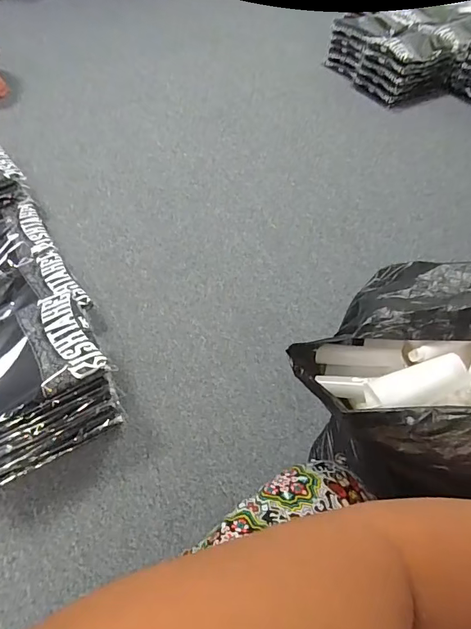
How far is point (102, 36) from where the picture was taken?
1935 mm

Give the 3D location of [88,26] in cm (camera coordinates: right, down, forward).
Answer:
(-70.4, -137.7, 200.0)

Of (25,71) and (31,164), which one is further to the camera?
(25,71)

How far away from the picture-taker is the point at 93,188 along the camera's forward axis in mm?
1363

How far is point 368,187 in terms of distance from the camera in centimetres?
131.0

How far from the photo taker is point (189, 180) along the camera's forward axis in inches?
53.58

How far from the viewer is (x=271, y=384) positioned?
3.114 ft

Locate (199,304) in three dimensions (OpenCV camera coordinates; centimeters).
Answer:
(-9.4, -2.7, 108.7)

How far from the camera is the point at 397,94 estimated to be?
4.960 feet

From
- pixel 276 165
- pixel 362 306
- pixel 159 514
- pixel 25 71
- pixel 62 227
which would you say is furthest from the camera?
pixel 25 71

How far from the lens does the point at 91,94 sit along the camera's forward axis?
165.6 cm

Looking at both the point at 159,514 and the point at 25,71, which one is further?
the point at 25,71

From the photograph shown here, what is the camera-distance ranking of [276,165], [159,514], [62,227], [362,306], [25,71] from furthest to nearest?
[25,71] → [276,165] → [62,227] → [159,514] → [362,306]

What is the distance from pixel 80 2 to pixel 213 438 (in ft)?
7.849

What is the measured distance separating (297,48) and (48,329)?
68.53 inches

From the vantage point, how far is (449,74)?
1516 millimetres

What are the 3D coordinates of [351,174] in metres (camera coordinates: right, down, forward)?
(0.373, -0.452, 1.350)

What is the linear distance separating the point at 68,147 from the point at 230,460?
124.4 cm

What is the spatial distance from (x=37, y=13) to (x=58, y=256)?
179.2 cm

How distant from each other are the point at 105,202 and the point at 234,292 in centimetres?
55.0

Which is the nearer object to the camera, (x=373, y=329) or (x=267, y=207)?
(x=373, y=329)

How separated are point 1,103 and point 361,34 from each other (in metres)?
1.399

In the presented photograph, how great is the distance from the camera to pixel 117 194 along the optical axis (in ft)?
4.407
